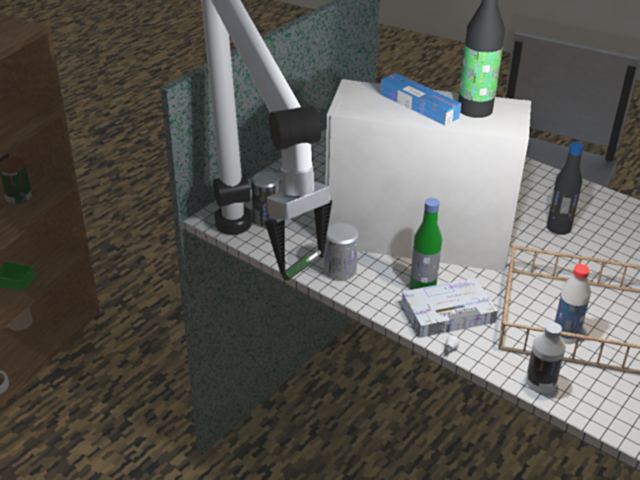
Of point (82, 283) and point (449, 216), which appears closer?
point (449, 216)

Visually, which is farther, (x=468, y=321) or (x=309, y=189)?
(x=468, y=321)

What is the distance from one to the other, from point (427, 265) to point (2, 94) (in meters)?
1.54

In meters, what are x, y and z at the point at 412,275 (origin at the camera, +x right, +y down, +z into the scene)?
(0.200, 0.077, 1.983)

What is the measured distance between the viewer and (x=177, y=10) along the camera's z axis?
5.26 metres

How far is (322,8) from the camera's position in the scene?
2338mm

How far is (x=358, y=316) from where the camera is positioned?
6.421ft

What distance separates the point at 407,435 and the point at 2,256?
4.706 ft

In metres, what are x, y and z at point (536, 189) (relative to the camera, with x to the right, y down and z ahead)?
(0.552, -0.129, 2.333)

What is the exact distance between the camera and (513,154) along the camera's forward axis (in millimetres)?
1883

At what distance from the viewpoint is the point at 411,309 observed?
6.280 feet

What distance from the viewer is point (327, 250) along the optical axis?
199.8cm

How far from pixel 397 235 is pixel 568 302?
0.43 m

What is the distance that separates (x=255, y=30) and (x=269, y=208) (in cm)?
36.5

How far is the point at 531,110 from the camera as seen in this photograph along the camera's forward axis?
323.1cm

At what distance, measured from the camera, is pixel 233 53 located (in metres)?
2.13

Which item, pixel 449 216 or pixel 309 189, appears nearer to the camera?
pixel 309 189
